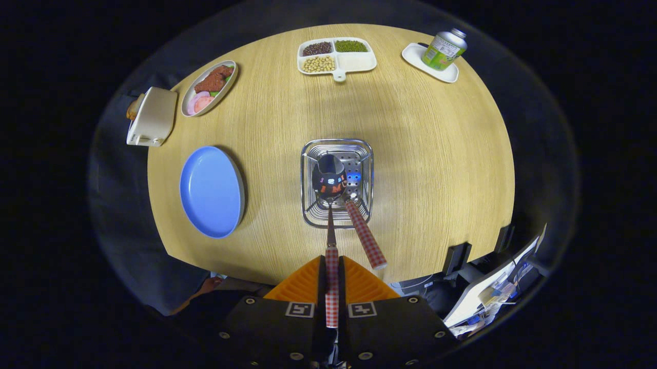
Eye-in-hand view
Tell me the distance between the camera and the spot at pixel [370, 73]. Use m.
Answer:
0.230
Say whether the spot at pixel [225, 254] is located less than 0.13 m from the camera that shot this. (yes/no)
Answer:
No.
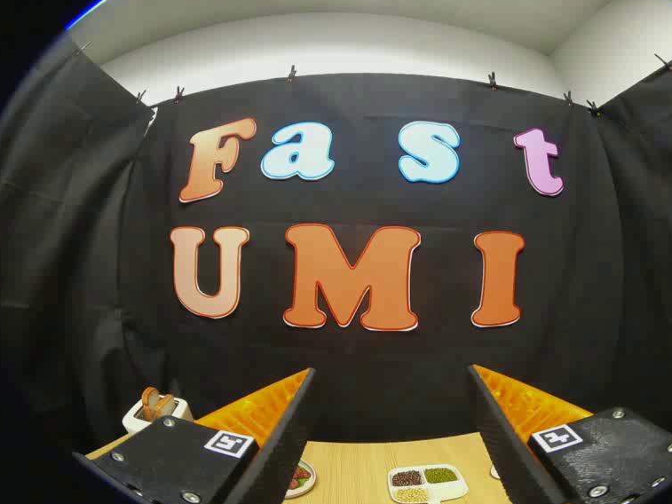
Tell me the distance between the camera and the spot at pixel [498, 234]. Use m.
Answer:
0.717
Say whether the spot at pixel [582, 109] is located less than 2 m from the camera that shot this. (yes/no)
Answer:
Yes.
